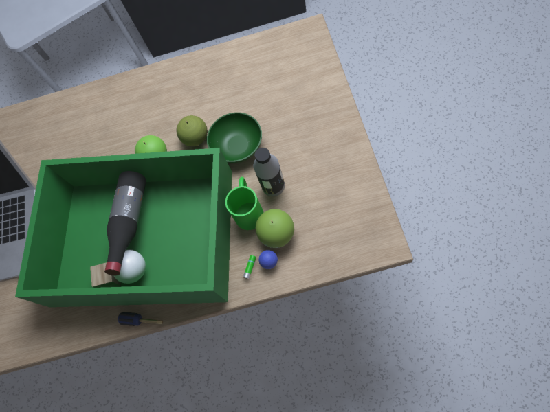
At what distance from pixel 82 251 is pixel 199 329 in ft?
2.661

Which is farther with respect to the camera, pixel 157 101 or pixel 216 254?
pixel 157 101

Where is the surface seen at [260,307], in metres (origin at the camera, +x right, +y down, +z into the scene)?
(-0.055, 0.380, 1.813)

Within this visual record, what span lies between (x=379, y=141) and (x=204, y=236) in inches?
44.76

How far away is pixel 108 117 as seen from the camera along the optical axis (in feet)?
4.045

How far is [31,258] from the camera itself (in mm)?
994

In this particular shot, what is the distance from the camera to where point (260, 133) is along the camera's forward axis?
1.104 meters

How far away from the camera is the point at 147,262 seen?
42.19 inches

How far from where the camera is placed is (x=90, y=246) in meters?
1.105

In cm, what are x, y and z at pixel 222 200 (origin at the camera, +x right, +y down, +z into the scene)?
(-11.0, -1.2, 101.6)

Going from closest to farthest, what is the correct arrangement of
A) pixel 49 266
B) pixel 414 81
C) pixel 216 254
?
pixel 216 254, pixel 49 266, pixel 414 81

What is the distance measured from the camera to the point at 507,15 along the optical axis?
2.129 m

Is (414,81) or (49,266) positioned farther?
(414,81)

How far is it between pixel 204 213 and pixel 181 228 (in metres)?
0.062

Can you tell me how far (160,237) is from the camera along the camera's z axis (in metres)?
1.089

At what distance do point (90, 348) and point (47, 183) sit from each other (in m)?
0.367

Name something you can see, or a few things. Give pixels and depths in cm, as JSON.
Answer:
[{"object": "ball", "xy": [268, 259], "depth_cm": 99.8}, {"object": "block", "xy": [102, 277], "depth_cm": 102.6}, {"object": "bottle", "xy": [124, 218], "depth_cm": 101.2}, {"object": "mug", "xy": [243, 204], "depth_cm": 108.9}]

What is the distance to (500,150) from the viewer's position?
1.906 m
